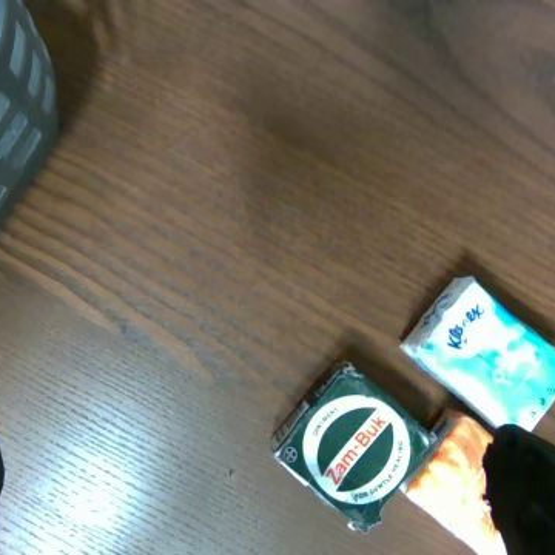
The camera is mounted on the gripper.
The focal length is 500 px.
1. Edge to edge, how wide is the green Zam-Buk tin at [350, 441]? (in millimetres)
approximately 65 millimetres
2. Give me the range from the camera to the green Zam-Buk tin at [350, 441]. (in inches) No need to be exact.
approximately 10 inches
